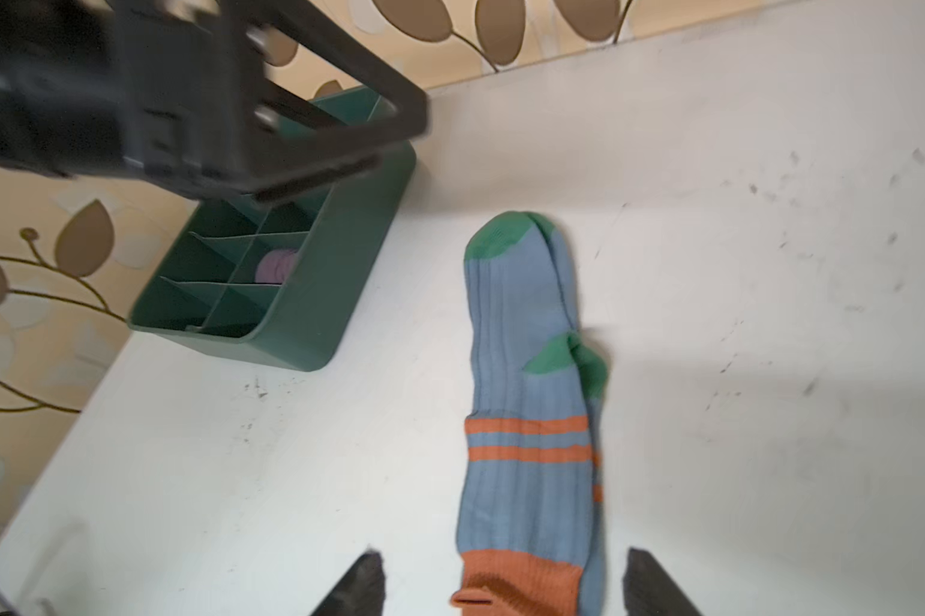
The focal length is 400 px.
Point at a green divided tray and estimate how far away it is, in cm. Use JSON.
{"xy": [191, 299], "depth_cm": 48.1}
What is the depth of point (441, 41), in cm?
54.2
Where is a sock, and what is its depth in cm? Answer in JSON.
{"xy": [527, 534], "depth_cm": 25.8}
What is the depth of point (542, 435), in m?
0.282
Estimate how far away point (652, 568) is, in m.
0.087
